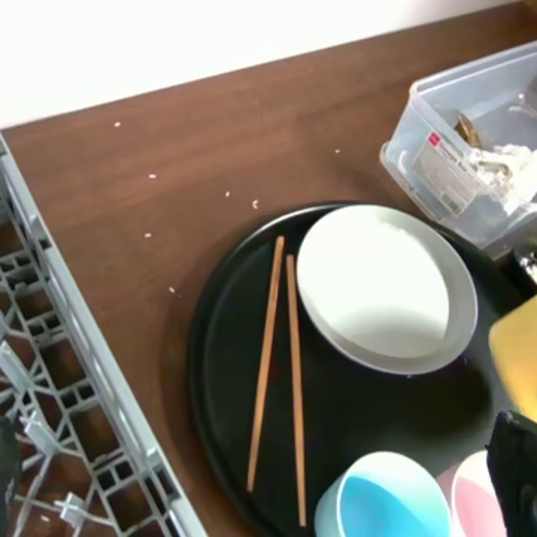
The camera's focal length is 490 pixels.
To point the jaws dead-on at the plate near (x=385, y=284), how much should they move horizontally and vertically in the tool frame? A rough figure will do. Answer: right 13 centimetres, down 16 centimetres
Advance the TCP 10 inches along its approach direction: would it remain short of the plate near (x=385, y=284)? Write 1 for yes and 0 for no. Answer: 1
